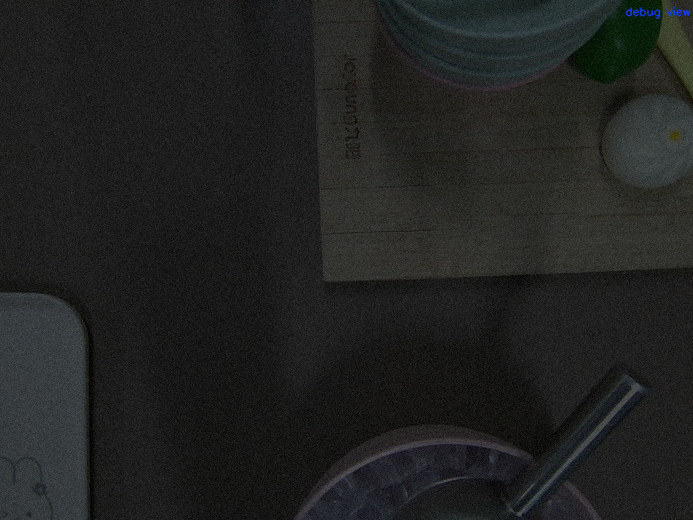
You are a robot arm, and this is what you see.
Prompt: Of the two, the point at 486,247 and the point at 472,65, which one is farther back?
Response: the point at 486,247

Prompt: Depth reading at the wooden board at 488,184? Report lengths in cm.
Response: ~34.5 cm

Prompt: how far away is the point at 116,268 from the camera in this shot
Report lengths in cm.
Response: ~35.9 cm

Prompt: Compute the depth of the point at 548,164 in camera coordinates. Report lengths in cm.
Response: ~34.5 cm

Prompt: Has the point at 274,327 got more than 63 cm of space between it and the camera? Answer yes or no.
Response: no

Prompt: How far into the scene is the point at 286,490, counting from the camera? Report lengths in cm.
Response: ~36.5 cm

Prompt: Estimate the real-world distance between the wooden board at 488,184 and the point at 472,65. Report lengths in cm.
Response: ~10.7 cm

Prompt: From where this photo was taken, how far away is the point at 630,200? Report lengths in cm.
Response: ~34.6 cm

